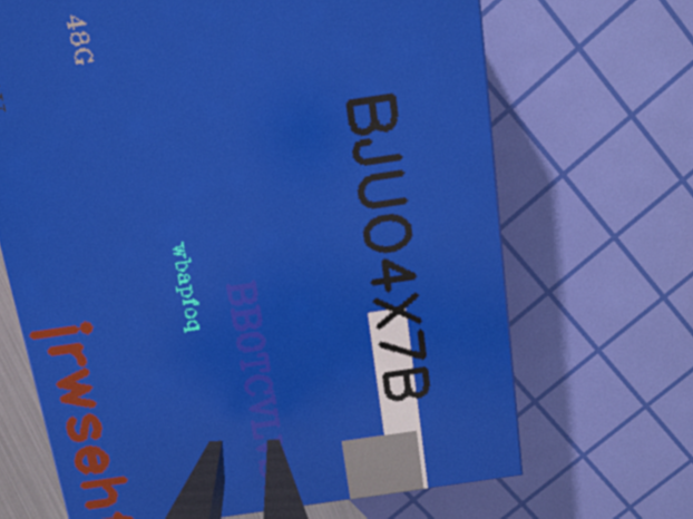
* **the box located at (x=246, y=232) vertical alignment error from the gripper's centerline, hand camera:** Up by 0.044 m.
* **point (x=449, y=146) vertical alignment error from the gripper's centerline, hand camera:** Up by 0.063 m.
* **distance from fingertips to point (x=533, y=343):** 0.105 m.
* **approach-axis distance from the gripper tips to the box:** 0.027 m.
* **point (x=449, y=146) lateral position vs fingertips:** Right by 0.048 m.
